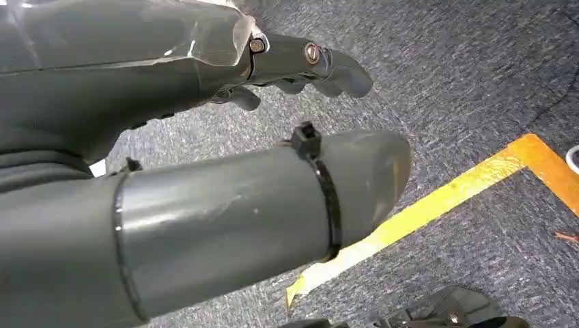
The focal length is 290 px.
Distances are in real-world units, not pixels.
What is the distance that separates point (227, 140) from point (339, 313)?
44.6 cm

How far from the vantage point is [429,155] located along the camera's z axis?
0.473m

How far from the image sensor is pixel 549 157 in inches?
15.51

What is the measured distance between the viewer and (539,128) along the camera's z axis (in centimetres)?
40.7

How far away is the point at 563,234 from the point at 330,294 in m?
0.340

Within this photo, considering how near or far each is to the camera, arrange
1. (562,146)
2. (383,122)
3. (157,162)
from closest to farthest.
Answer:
1. (562,146)
2. (383,122)
3. (157,162)

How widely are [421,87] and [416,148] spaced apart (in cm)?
11.0

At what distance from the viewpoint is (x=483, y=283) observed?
40.3cm

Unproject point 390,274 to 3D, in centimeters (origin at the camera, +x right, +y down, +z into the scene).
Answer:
(15.2, 17.3, 46.3)

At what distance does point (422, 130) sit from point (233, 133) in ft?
1.382

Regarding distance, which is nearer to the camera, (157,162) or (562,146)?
(562,146)

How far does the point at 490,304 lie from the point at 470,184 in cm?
16.6

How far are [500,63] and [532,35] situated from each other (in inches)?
2.15

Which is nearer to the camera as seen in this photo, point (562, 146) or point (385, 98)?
point (562, 146)

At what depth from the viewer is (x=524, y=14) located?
44.3 centimetres

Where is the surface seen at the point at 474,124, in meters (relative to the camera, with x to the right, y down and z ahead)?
(0.278, -0.064, 0.450)

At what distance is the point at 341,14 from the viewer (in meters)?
0.617

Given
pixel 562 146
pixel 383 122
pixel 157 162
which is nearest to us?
pixel 562 146

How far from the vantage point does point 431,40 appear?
1.668 ft

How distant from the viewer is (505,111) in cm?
43.2

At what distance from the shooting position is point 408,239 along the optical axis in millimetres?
461

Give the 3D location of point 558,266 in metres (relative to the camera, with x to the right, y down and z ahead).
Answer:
(0.339, 0.129, 0.372)
